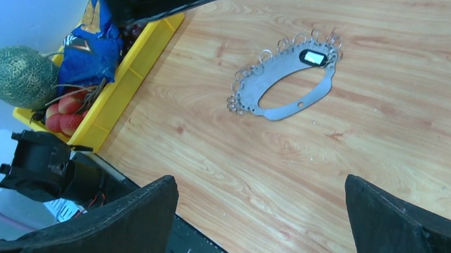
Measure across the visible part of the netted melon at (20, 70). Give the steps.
True span ~ 11.1 cm
Endpoints: (16, 106), (24, 46)
Span in pixels = sqrt((24 - 16)**2 + (106 - 46)**2) = 61 px
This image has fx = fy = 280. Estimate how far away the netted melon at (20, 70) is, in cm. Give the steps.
Depth = focal length * true span / span in pixels = 280 * 11.1 / 61 = 51.0 cm
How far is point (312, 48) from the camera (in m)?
0.450
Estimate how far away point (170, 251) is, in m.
0.401
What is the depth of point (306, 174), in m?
0.374
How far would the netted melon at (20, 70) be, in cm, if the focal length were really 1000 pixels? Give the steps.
Depth = focal length * true span / span in pixels = 1000 * 11.1 / 61 = 182.0 cm
